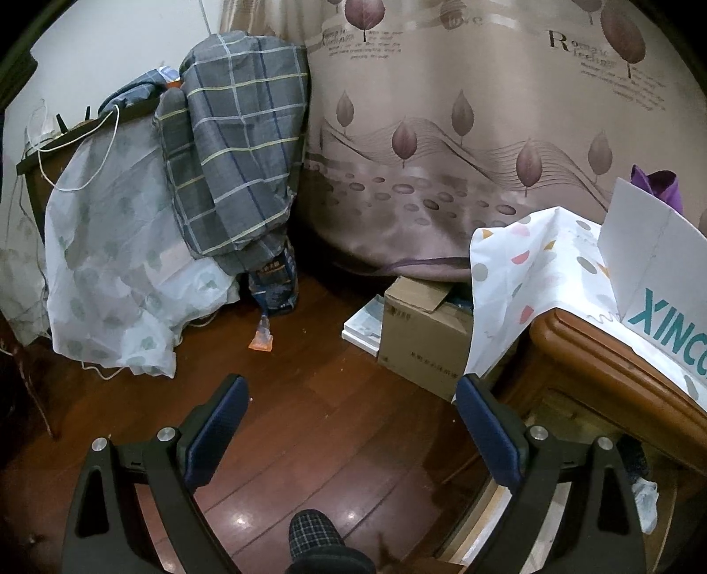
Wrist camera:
Relative to the camera, the point at (429, 346) is deeper than the point at (498, 118) by 20.0 cm.
In this photo, of the point at (391, 428) and the point at (383, 351), the more distant one is the point at (383, 351).
As far as I can tell, the point at (328, 353) is 75.6 cm from the camera.
